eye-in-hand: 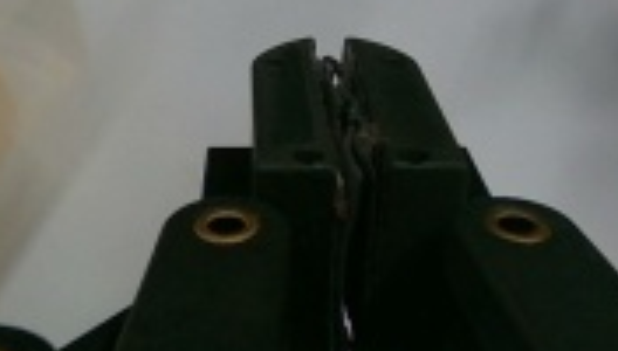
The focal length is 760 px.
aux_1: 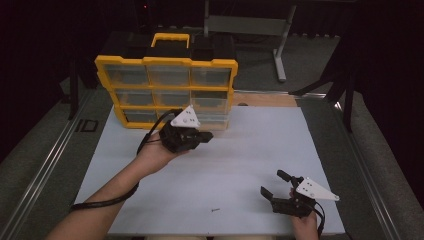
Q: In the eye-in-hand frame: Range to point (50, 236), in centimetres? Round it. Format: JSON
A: {"estimate_cm": 33}
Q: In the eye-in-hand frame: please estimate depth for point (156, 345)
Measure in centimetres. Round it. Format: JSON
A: {"estimate_cm": 6}
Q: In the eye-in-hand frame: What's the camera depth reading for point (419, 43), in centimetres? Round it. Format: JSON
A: {"estimate_cm": 38}
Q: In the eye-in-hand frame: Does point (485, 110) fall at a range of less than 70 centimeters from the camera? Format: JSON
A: {"estimate": true}
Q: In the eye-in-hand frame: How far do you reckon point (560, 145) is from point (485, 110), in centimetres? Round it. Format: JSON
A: {"estimate_cm": 4}
